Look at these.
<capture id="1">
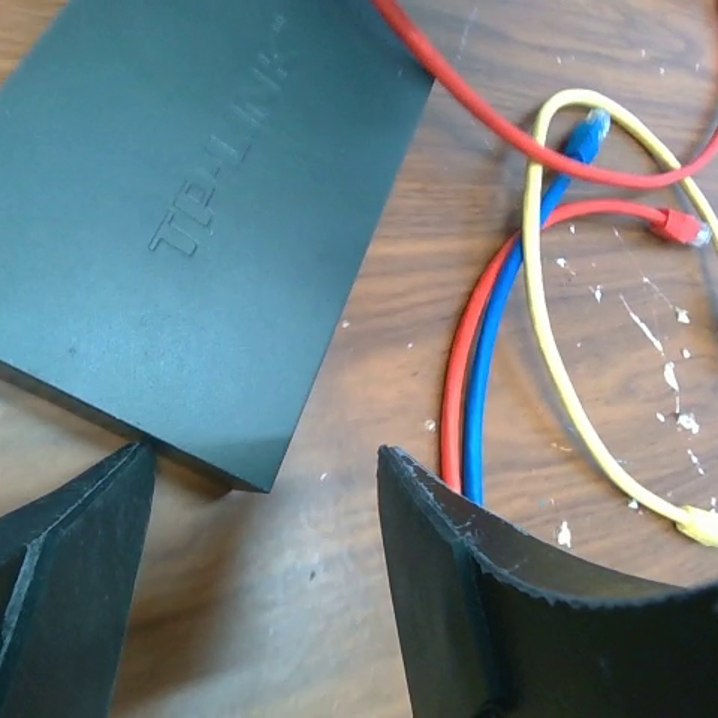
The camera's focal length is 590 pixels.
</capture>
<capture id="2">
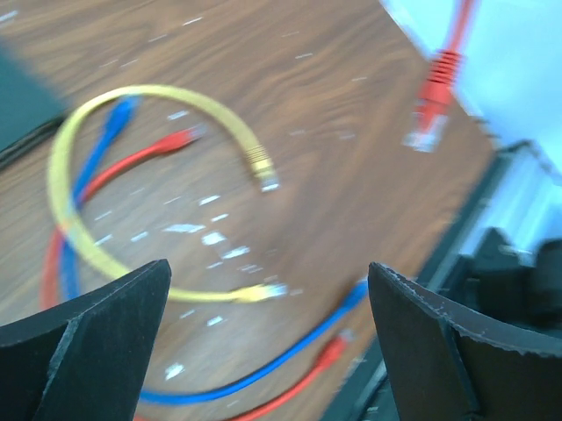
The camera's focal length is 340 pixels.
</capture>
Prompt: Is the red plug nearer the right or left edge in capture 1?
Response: right

